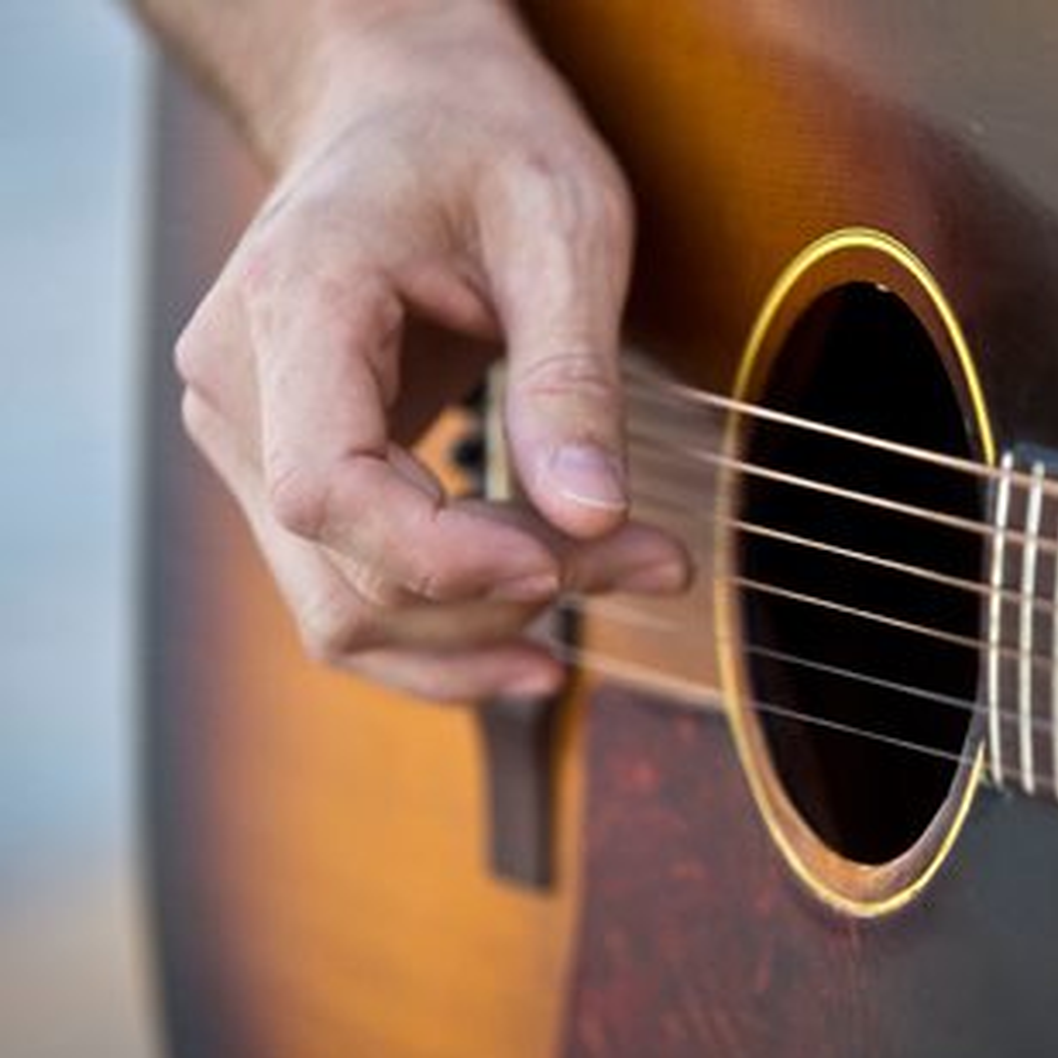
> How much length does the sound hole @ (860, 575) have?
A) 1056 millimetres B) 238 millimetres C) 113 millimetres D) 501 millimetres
C
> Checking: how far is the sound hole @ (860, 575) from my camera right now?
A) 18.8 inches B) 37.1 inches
B
